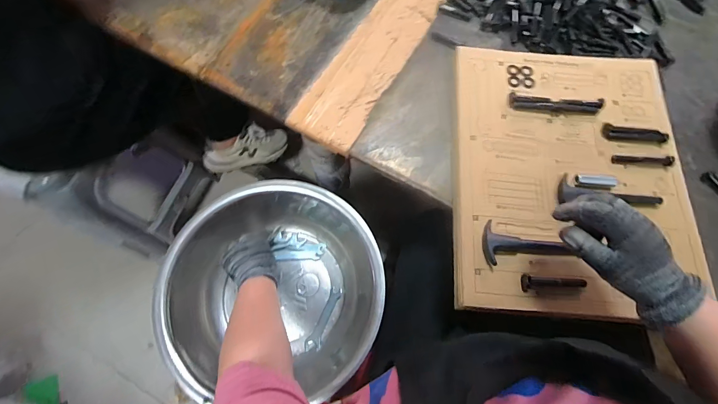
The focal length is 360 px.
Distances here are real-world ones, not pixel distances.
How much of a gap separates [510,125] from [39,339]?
1.536 metres

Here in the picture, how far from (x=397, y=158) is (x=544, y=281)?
0.247 meters

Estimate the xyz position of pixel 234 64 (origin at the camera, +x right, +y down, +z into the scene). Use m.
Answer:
(-0.200, -0.221, 0.582)

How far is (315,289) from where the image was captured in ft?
2.241

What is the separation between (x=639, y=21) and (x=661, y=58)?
0.075m

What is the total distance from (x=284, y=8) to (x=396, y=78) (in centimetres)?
23.9

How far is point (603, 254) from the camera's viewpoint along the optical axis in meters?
0.323

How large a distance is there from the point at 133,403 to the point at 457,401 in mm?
1327

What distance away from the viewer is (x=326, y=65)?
573 millimetres

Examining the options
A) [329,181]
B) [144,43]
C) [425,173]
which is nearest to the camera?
[425,173]

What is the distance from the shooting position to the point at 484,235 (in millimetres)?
446

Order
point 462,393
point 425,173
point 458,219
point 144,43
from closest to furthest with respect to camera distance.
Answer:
1. point 462,393
2. point 458,219
3. point 425,173
4. point 144,43

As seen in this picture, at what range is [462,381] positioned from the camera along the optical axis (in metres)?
0.284

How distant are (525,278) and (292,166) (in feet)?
3.220

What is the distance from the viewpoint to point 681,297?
301mm

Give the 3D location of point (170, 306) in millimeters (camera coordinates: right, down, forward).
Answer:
(-301, 166, 590)

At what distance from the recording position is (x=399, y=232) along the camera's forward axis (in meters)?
0.682

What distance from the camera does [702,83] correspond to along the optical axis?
0.562 metres

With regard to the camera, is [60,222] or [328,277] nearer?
[328,277]

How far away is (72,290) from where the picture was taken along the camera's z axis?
1.306m

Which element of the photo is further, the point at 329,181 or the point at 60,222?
the point at 60,222

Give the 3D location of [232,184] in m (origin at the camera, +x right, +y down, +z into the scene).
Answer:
(-0.491, -0.069, 1.416)
